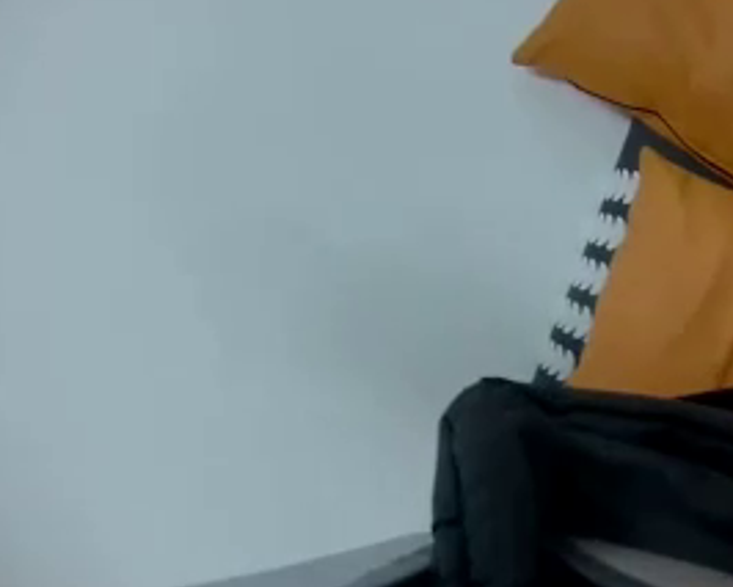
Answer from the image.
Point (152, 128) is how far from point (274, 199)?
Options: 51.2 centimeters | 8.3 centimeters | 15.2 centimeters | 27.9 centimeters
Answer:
27.9 centimeters
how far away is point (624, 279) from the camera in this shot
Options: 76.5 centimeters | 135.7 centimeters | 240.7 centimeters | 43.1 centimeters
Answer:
43.1 centimeters
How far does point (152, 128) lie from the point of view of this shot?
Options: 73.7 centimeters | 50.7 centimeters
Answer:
73.7 centimeters
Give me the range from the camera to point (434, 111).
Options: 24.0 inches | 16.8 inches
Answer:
24.0 inches
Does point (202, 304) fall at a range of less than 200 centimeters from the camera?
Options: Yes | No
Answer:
Yes
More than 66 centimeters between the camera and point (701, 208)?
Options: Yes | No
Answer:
No
